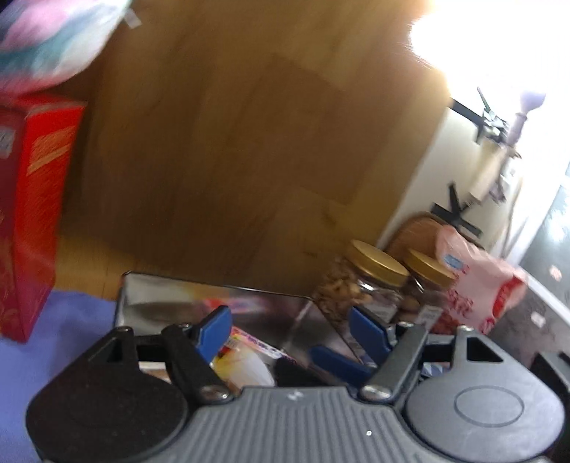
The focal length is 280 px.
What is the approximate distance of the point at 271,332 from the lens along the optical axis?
294 mm

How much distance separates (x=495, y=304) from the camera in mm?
373

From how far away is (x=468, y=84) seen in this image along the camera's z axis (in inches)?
12.38

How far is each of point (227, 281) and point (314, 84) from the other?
10.08 inches

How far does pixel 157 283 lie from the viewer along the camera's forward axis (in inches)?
8.34

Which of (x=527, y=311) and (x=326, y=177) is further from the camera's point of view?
(x=527, y=311)

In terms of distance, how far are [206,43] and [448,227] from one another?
1.401 feet

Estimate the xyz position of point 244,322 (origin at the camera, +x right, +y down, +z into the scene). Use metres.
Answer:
(-0.043, 0.095, 0.273)

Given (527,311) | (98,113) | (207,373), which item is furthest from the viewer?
(527,311)

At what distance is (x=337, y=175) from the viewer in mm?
319

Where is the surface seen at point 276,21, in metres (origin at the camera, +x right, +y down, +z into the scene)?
(-0.010, -0.204, 0.208)

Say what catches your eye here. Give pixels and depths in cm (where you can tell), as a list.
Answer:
- jars (369, 288): 30.9 cm
- shiny metal tin (167, 307): 22.4 cm
- pastel bag (56, 34)
- red box (27, 214)
- pink snack bag (476, 284): 37.5 cm

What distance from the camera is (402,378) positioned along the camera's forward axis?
0.062 m

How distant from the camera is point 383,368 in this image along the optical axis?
0.068m

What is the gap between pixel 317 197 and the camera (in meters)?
0.325

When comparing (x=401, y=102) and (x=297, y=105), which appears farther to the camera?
(x=401, y=102)

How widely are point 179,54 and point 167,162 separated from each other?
108mm

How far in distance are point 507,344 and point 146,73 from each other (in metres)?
0.828
